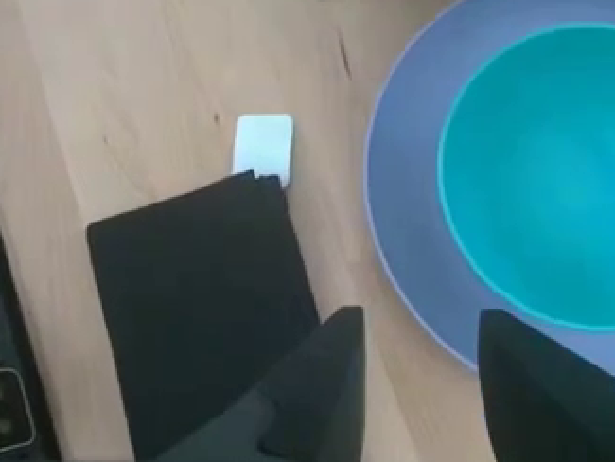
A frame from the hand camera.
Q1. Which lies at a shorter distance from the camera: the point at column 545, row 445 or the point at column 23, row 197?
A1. the point at column 545, row 445

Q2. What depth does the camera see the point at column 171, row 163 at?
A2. roughly 39.3 cm

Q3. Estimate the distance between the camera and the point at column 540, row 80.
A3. roughly 32.0 cm

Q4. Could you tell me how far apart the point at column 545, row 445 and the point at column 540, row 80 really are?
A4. roughly 28.5 cm

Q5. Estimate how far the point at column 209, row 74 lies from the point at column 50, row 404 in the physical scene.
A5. roughly 22.2 cm

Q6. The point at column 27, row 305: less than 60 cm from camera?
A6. yes

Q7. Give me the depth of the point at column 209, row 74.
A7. roughly 40.1 cm

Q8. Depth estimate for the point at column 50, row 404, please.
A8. roughly 37.4 cm

